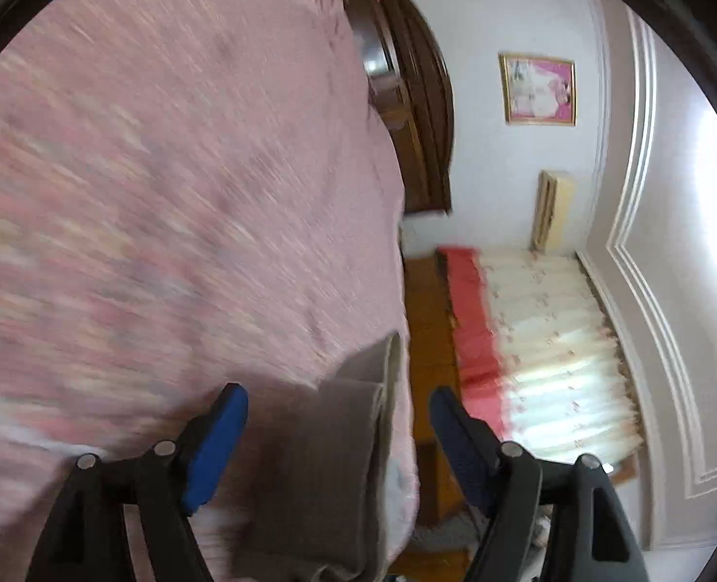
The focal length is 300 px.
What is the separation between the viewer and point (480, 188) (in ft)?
7.09

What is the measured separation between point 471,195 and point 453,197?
0.16 m

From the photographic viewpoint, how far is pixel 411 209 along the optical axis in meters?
2.24

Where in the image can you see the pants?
(330, 463)

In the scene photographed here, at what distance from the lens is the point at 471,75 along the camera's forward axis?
143.6 centimetres

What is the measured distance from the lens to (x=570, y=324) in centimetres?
225.2

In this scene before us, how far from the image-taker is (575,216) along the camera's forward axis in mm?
2208

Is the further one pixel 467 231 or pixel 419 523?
pixel 467 231

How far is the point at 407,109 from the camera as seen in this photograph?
5.253 ft

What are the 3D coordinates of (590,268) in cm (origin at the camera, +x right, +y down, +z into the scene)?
(243.9, -27.2, 240.7)

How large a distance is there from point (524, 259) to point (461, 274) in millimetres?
760

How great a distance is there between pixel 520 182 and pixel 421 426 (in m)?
2.04

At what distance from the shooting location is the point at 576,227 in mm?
2296

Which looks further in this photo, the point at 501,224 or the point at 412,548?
the point at 501,224

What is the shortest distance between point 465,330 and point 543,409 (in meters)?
0.98

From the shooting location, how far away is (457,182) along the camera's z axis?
2131mm

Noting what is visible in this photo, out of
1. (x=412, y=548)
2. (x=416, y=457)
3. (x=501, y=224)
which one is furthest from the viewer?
(x=501, y=224)

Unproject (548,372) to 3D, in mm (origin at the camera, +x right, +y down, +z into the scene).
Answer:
(1628, 658, 2082)
